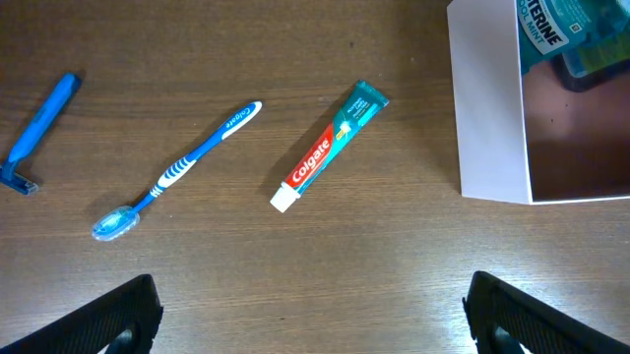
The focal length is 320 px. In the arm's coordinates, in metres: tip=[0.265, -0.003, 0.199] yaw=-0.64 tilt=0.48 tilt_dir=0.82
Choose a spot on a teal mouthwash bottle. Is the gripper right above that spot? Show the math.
Teal mouthwash bottle: at (563, 24)
Where the gripper would land: (302, 217)
Gap right in the picture ≈ 0.173 m
Gap up in the picture ≈ 0.140 m
Picture right, in the arm's axes = (cos(yaw), sin(yaw)) = (cos(-0.64), sin(-0.64)) = (0.802, -0.597)
Picture up, in the arm's axes = (-sin(yaw), cos(yaw)) = (0.597, 0.802)
Move = gap right * picture right + gap up * picture up = 0.173 * (0.802, -0.597) + 0.140 * (0.597, 0.802) = (0.222, 0.009) m
Target = tip + move = (0.265, -0.003) + (0.222, 0.009) = (0.487, 0.006) m
Distance to move = sqrt(0.222^2 + 0.009^2) = 0.222 m
Lined up (within 0.02 m)? 0.222 >= 0.02, so no
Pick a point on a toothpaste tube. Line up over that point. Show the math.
Toothpaste tube: at (366, 102)
Where the gripper would land: (302, 217)
Gap right in the picture ≈ 0.059 m
Gap up in the picture ≈ 0.109 m
Picture right, in the arm's axes = (cos(yaw), sin(yaw)) = (cos(-0.64), sin(-0.64)) = (0.802, -0.597)
Picture up, in the arm's axes = (-sin(yaw), cos(yaw)) = (0.597, 0.802)
Move = gap right * picture right + gap up * picture up = 0.059 * (0.802, -0.597) + 0.109 * (0.597, 0.802) = (0.112, 0.052) m
Target = tip + move = (0.265, -0.003) + (0.112, 0.052) = (0.377, 0.049) m
Distance to move = sqrt(0.112^2 + 0.052^2) = 0.123 m
Lined up before moving (within 0.02 m)? 0.123 >= 0.02, so no
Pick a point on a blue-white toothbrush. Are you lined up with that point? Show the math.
Blue-white toothbrush: at (119, 221)
Where the gripper would land: (302, 217)
Gap right in the picture ≈ -0.161 m
Gap up in the picture ≈ -0.003 m
Picture right, in the arm's axes = (cos(yaw), sin(yaw)) = (cos(-0.64), sin(-0.64)) = (0.802, -0.597)
Picture up, in the arm's axes = (-sin(yaw), cos(yaw)) = (0.597, 0.802)
Move = gap right * picture right + gap up * picture up = -0.161 * (0.802, -0.597) + (-0.003) * (0.597, 0.802) = (-0.131, 0.094) m
Target = tip + move = (0.265, -0.003) + (-0.131, 0.094) = (0.134, 0.091) m
Distance to move = sqrt((-0.131)^2 + 0.094^2) = 0.161 m
Lined up (within 0.02 m)? 0.161 >= 0.02, so no
